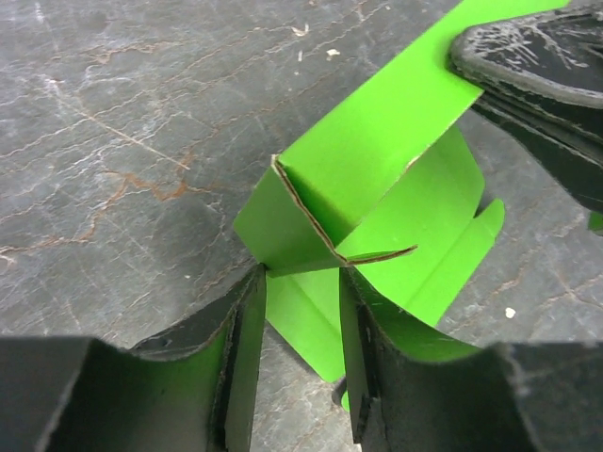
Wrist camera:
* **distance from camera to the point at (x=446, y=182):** 8.9in
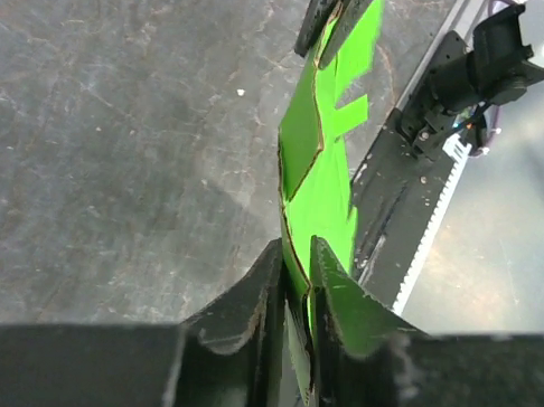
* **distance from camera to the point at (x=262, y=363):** 3.5in
